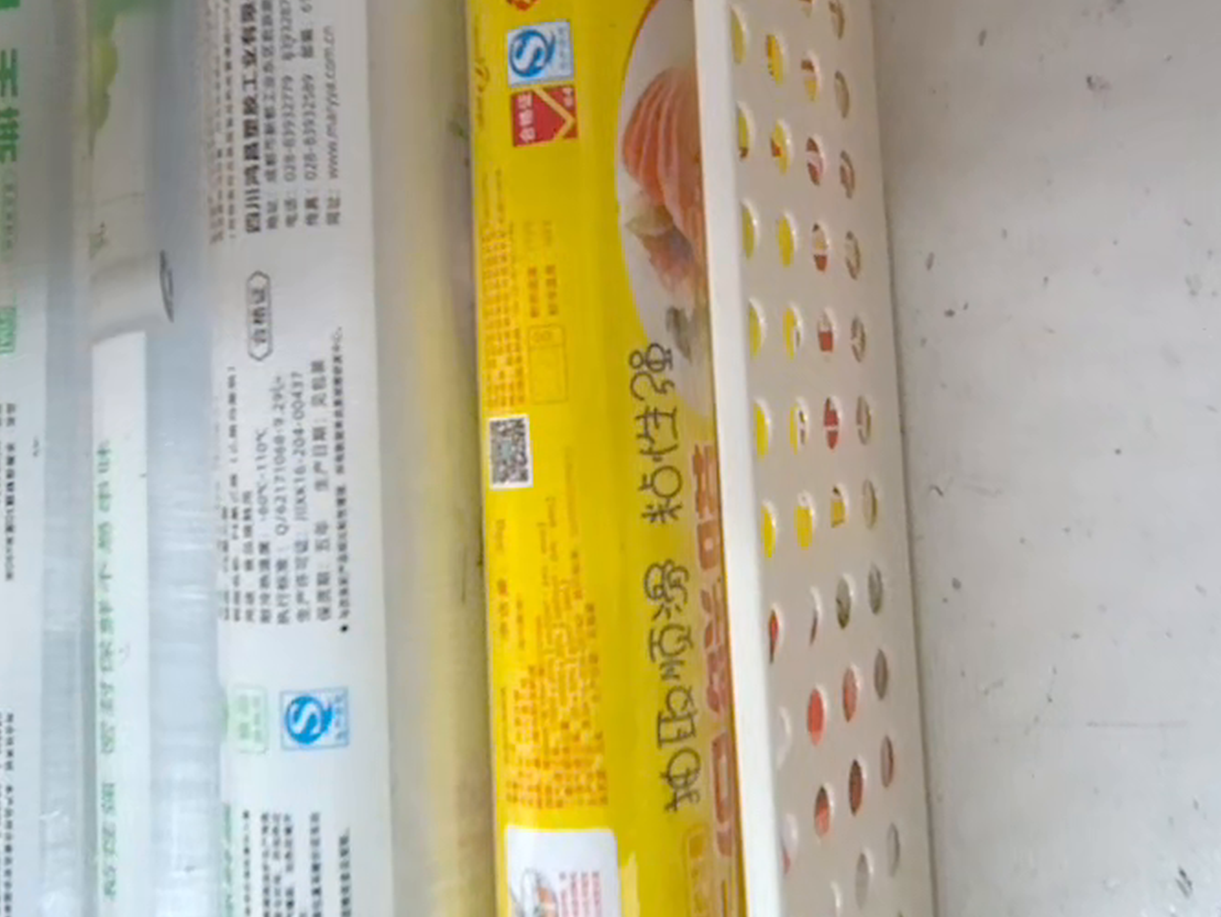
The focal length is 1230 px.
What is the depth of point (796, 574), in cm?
19.2
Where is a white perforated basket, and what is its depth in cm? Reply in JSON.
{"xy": [833, 853], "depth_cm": 19.7}
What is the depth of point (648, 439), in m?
0.201
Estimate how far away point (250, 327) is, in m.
0.217
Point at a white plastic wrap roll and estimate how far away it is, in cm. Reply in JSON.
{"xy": [356, 785], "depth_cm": 20.3}
